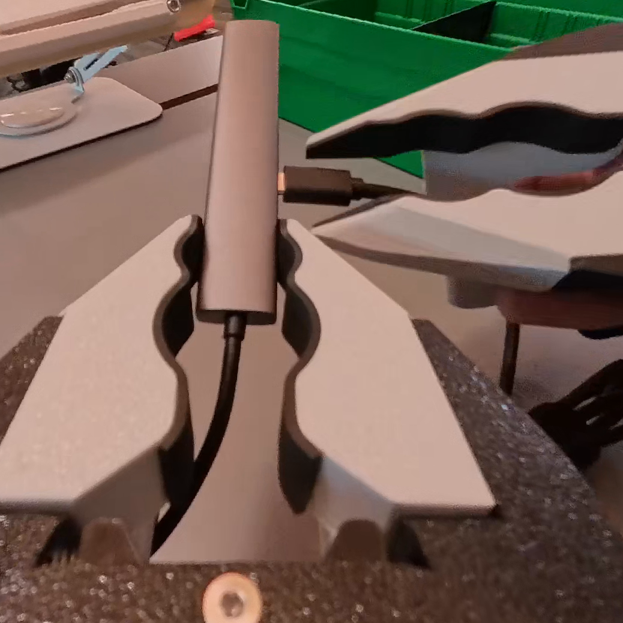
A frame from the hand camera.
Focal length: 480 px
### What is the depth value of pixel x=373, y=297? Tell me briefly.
The camera is 10.5cm from pixel x=373, y=297.

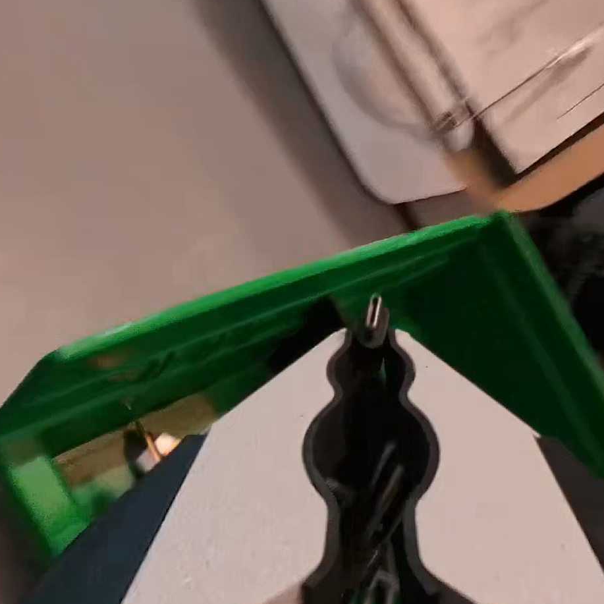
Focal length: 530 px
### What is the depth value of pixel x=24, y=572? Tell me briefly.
The camera is 20.6cm from pixel x=24, y=572.

